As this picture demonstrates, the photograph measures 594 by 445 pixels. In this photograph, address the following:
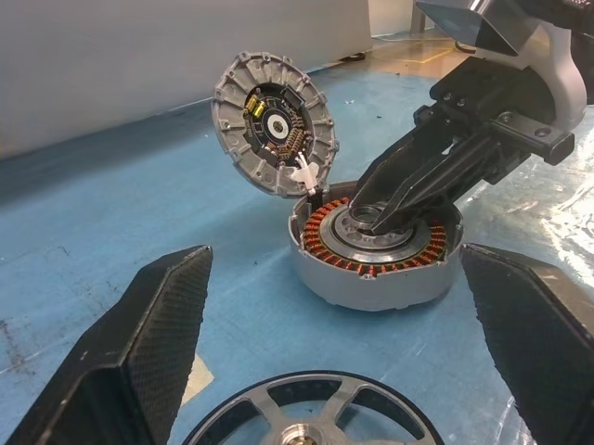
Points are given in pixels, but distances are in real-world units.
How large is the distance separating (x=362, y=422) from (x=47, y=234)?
289 mm

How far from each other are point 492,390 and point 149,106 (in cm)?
55.7

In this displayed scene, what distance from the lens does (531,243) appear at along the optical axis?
0.228 metres

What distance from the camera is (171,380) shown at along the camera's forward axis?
0.244 feet

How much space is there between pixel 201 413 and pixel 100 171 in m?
0.333

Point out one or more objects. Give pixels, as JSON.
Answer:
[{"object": "spoked rotor", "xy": [311, 418]}]

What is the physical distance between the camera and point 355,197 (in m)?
0.214

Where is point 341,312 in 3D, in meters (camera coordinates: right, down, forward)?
(0.022, 0.047, 0.196)

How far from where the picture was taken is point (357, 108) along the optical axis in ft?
1.636

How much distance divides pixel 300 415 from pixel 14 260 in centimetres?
25.4

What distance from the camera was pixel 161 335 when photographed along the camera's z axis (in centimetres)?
7.0

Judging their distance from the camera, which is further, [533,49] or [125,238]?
[125,238]

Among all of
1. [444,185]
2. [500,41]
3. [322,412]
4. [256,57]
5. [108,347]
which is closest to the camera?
[108,347]

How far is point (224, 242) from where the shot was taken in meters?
0.261

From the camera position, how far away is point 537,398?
0.229 ft

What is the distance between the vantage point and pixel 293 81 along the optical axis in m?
0.237

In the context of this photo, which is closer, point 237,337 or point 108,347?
point 108,347

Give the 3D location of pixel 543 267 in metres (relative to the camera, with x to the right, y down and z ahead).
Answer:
(0.051, 0.008, 0.074)
